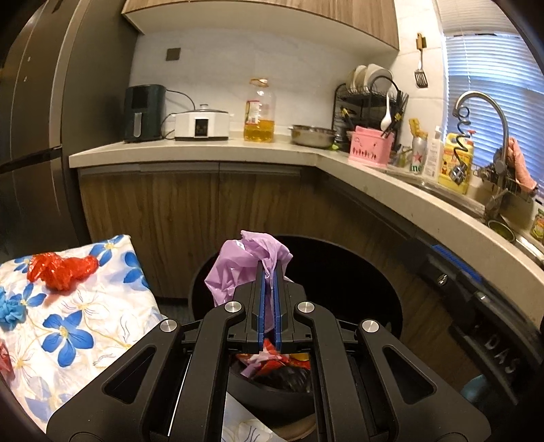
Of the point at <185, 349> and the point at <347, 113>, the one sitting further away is the point at <347, 113>.
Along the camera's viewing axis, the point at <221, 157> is 66 cm out.
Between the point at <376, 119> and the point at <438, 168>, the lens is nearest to the point at <438, 168>.
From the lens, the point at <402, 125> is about 90 cm away.
